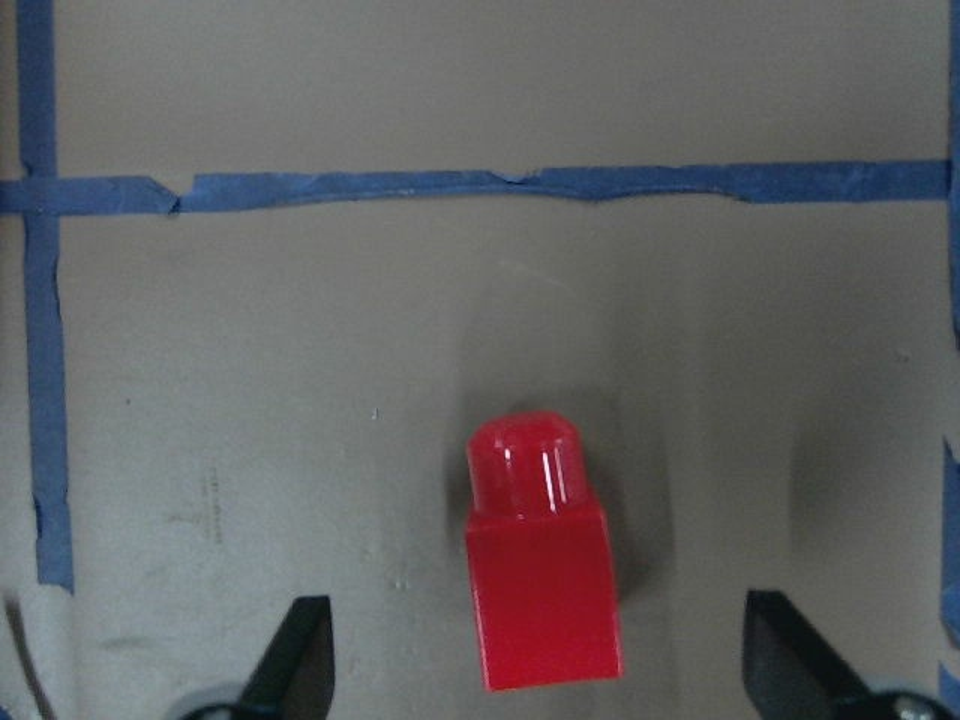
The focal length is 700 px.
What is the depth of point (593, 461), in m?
0.18
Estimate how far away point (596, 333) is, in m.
0.18
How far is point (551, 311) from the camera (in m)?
0.18
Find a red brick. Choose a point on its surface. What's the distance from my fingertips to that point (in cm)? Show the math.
Where the fingertips would meet: at (534, 611), depth ~ 16.0 cm
Red brick: at (539, 578), depth ~ 15.2 cm
Ahead = object depth - fingertip depth = 15.2 - 16.0 = -0.8 cm
Right of the fingertips ~ 0.0 cm
Down from the fingertips ~ -1.0 cm
Total distance = sqrt(ahead**2 + right**2 + down**2) = sqrt((-0.8)**2 + 0.0**2 + (-1.0)**2) = 1.3 cm
